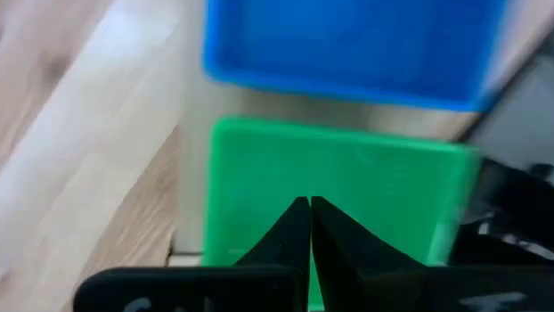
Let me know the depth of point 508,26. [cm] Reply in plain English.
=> The estimated depth of point 508,26 from the camera is 28.2 cm.
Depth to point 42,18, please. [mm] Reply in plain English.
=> The distance from the camera to point 42,18 is 215 mm.
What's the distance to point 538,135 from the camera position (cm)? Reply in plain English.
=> Seen from the camera, point 538,135 lies at a depth of 32.1 cm.
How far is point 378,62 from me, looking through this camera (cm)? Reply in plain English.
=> Point 378,62 has a depth from the camera of 20.8 cm.
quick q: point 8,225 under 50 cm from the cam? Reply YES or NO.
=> YES
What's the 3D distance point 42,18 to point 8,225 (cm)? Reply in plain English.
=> Measured point to point, point 42,18 and point 8,225 are 17.3 cm apart.
